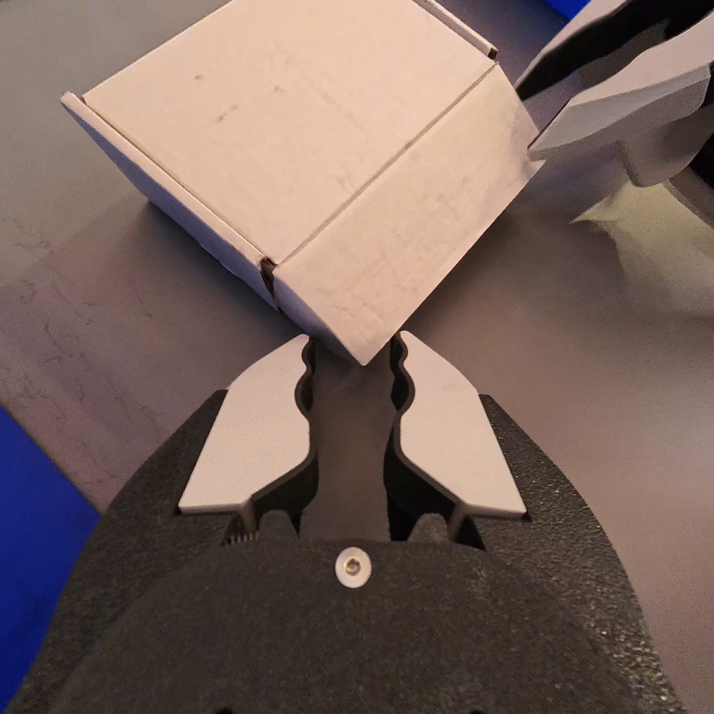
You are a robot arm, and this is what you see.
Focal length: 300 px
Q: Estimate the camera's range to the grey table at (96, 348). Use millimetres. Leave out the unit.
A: 148
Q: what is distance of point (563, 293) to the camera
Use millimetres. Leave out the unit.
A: 180
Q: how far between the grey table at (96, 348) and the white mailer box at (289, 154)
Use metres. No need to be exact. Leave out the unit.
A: 0.13
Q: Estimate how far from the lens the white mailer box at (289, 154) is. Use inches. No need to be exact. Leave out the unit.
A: 5
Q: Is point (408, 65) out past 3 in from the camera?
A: yes
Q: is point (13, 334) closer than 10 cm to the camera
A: no
